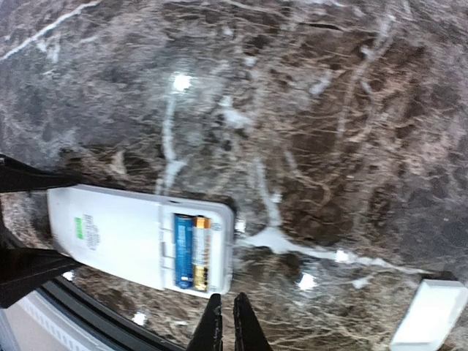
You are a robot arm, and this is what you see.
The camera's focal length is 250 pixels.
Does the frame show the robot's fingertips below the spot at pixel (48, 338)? No
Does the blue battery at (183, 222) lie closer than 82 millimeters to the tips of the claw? Yes
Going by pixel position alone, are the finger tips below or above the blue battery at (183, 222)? Below
